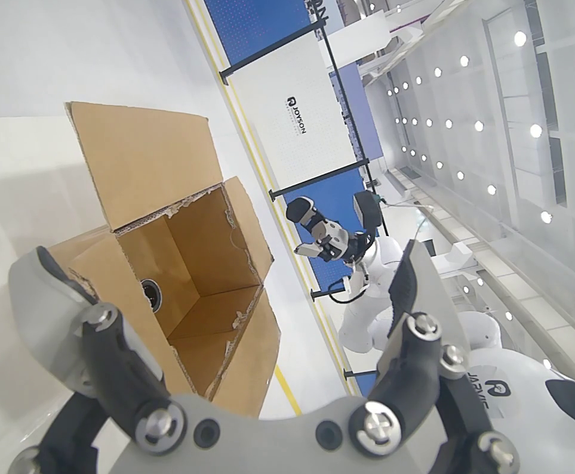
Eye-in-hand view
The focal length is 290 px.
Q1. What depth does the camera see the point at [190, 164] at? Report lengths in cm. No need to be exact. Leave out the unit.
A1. 41

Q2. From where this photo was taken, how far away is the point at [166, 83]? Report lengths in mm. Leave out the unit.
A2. 1850

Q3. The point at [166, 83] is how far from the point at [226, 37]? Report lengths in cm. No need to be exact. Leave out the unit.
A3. 124

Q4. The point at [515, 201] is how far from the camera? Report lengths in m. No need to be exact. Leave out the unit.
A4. 5.93

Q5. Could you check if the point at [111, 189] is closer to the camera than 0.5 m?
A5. Yep.

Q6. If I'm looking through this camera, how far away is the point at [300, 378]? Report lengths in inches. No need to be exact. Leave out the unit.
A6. 110

